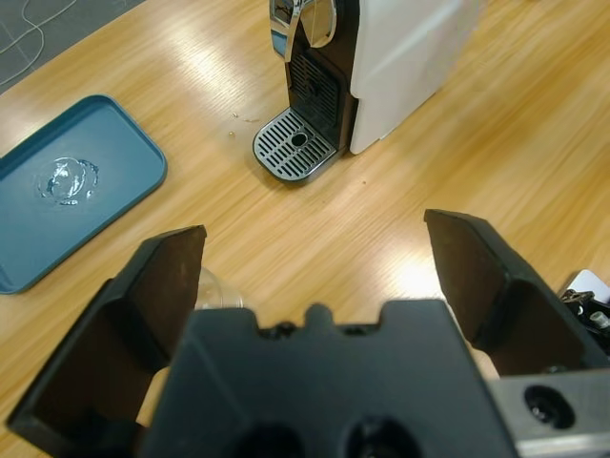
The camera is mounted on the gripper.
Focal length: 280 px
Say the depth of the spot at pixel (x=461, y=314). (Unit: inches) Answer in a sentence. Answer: The spot at pixel (x=461, y=314) is at a depth of 3.8 in.
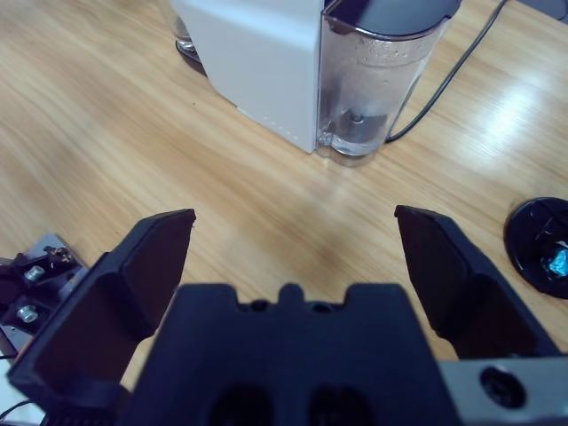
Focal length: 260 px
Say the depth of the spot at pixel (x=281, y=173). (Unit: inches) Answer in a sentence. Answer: The spot at pixel (x=281, y=173) is at a depth of 12.8 in.
